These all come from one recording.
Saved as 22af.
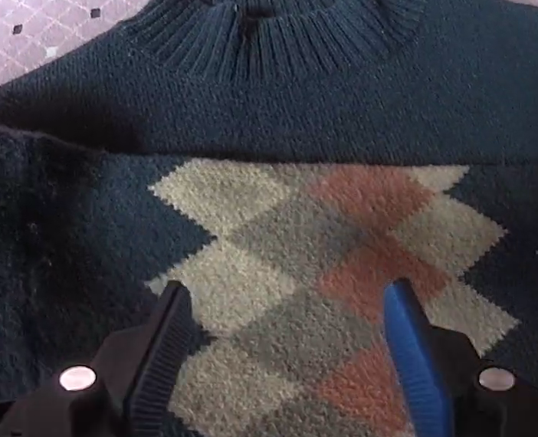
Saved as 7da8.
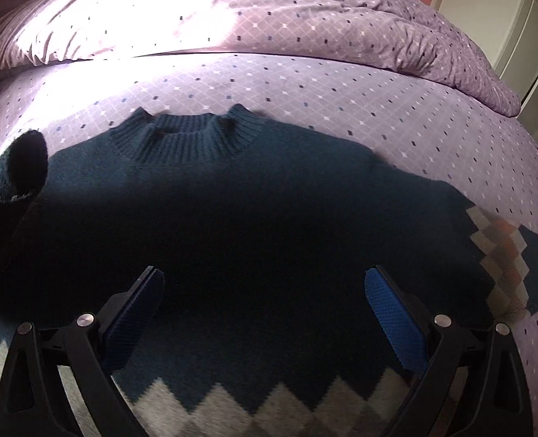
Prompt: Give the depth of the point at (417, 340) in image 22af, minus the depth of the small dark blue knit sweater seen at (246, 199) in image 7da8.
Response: -4.8 in

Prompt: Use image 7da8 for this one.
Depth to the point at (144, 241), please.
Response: 7.5 in

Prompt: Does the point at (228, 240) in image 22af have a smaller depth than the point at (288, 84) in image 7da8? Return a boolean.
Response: True

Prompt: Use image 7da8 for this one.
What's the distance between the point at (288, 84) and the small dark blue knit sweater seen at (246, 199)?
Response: 8.8 in

